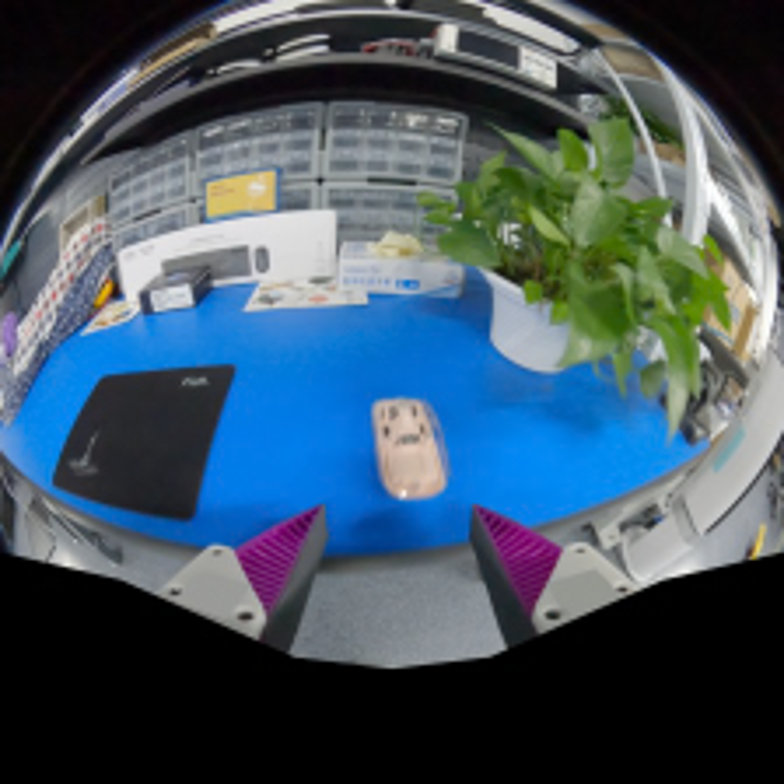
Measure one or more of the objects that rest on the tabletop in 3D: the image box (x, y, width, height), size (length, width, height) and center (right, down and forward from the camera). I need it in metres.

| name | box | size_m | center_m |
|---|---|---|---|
| beige computer mouse | [371, 399, 77, 101] | [0.099, 0.058, 0.018] | [0.014, 0.047, 0.264] |

